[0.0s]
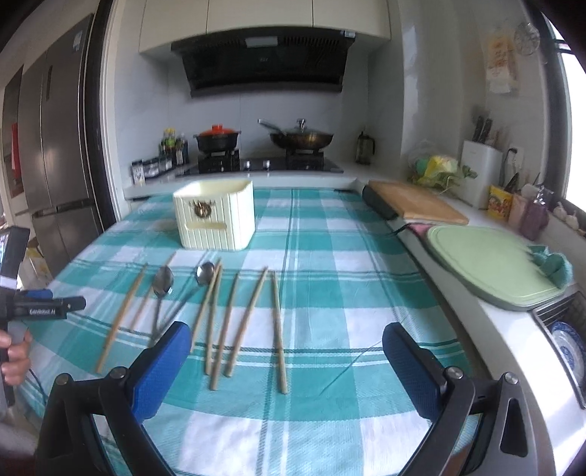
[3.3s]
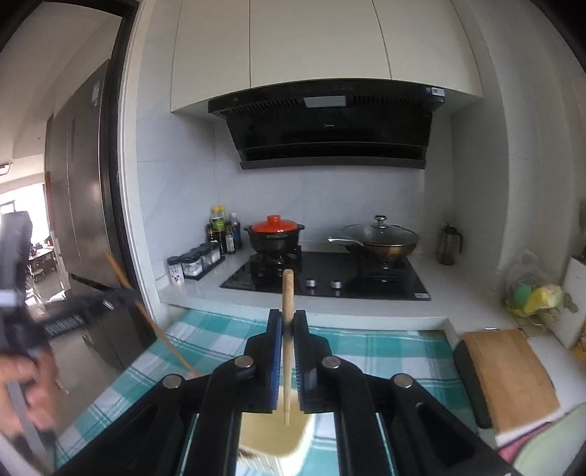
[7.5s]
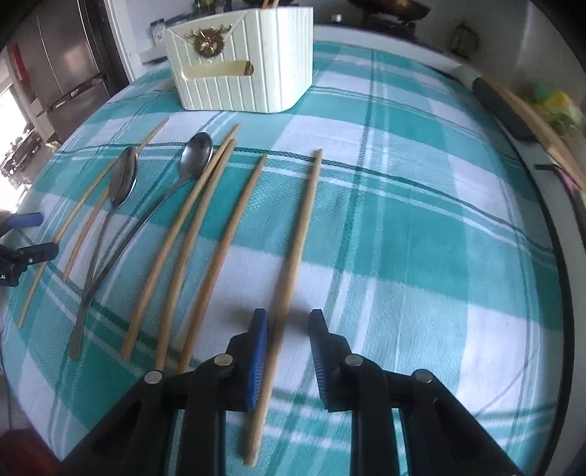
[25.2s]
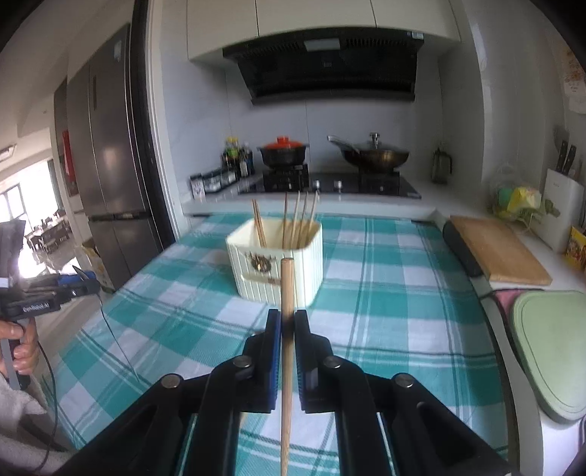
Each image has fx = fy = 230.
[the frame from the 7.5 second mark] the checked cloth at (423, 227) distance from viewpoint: 15.7cm.
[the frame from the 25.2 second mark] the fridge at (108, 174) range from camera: 94.3cm.
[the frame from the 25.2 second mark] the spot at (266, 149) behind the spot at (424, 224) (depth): 30.4cm.
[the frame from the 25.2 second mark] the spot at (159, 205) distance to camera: 92.1cm.
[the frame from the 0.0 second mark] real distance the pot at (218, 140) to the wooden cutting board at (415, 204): 91.9cm.
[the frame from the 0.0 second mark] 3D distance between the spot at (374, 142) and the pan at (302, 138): 48.7cm.
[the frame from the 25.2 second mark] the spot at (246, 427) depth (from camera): 21.9cm.
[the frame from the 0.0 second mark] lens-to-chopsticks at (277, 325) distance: 30.5cm.
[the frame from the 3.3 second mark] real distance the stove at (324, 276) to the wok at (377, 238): 25.2cm.
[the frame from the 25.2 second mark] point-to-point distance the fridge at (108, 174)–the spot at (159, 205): 45.5cm.
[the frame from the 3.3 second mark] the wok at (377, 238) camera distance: 79.0cm.
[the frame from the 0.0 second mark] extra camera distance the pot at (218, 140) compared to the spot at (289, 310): 69.5cm.
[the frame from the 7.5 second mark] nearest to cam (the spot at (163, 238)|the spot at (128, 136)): The spot at (163, 238).
